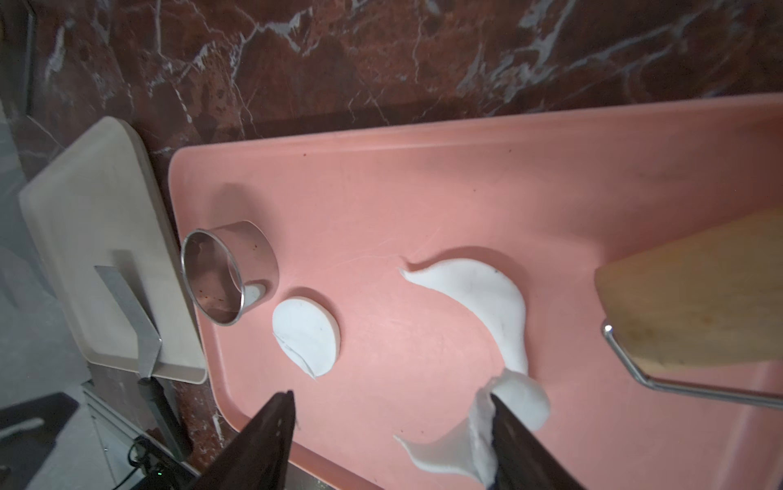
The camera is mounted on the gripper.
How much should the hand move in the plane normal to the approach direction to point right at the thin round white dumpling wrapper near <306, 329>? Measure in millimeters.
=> left by 62mm, down by 63mm
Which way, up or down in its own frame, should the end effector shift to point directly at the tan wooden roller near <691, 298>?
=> up
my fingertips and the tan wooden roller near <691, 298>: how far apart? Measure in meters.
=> ~0.103m
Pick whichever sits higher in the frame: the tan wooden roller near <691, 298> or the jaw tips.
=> the tan wooden roller near <691, 298>
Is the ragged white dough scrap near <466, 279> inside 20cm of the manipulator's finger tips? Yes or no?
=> yes
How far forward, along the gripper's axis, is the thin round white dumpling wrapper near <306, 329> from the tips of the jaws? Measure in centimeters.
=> ~10.3cm
